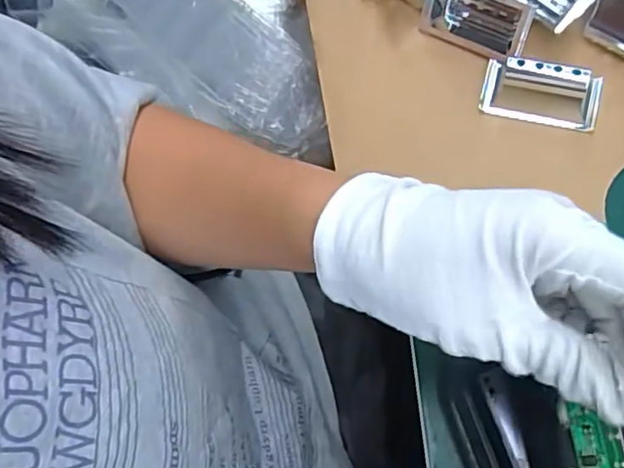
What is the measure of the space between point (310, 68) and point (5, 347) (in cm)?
52.0

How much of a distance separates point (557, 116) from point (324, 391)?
0.258 m

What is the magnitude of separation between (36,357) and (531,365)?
0.174m

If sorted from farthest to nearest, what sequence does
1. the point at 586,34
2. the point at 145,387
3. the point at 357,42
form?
1. the point at 357,42
2. the point at 586,34
3. the point at 145,387

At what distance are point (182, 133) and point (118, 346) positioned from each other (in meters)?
0.136

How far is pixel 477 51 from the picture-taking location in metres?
0.347

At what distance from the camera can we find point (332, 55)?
372 mm

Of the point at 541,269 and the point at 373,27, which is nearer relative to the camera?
the point at 541,269

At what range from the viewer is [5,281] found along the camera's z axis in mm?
218

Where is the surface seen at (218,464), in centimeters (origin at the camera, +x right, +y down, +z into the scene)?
(-4.3, 11.3, 29.0)

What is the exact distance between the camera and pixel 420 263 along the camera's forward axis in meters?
0.205

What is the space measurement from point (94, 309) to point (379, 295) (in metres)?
0.113

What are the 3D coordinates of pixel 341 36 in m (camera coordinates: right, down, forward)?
(0.022, -0.124, 0.376)

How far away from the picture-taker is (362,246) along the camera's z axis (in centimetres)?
22.1

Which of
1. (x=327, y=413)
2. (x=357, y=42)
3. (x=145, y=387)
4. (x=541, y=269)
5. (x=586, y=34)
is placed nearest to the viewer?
(x=541, y=269)

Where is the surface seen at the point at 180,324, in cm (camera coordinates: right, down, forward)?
(-6.2, 4.5, 29.9)

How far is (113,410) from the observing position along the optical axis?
23.2 cm

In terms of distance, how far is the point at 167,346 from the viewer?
0.277m

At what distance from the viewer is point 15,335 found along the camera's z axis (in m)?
0.218

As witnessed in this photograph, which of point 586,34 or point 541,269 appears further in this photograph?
point 586,34

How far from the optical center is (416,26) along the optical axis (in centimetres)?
36.5

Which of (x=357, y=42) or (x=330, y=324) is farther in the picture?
(x=330, y=324)

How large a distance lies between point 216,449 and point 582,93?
266 mm
